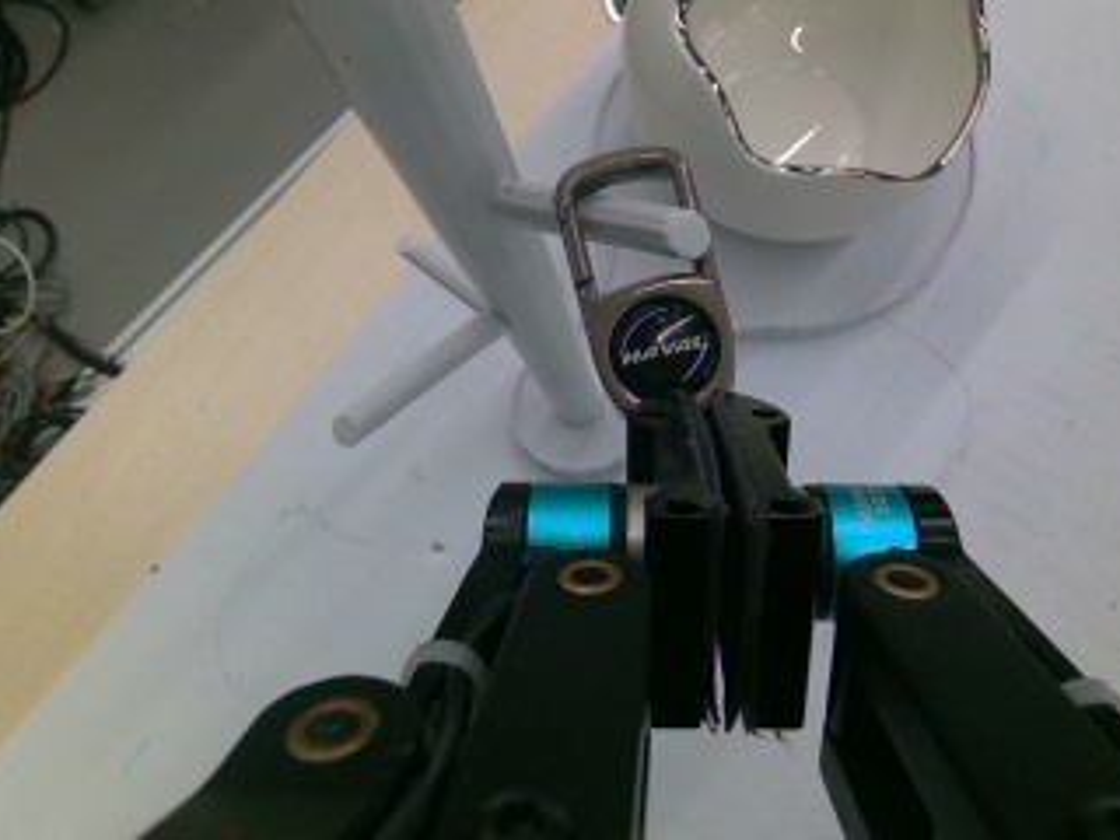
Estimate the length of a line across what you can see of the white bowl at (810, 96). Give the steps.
Physical span ~ 12.1 cm
Edges: (635, 120), (971, 120)
Span in pixels = 971 - 635 = 336 px
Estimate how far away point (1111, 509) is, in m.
0.305
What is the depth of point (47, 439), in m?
1.040
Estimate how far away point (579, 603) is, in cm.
6.8
